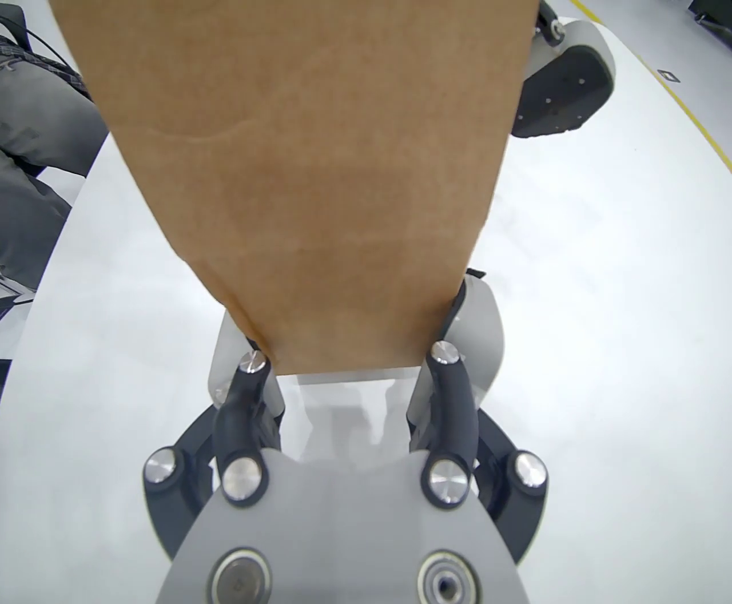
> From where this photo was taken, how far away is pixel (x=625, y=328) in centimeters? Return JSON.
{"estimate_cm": 15.8}
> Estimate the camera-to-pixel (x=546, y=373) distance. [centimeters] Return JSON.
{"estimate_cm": 15.3}
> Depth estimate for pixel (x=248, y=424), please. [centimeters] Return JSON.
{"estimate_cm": 7.0}
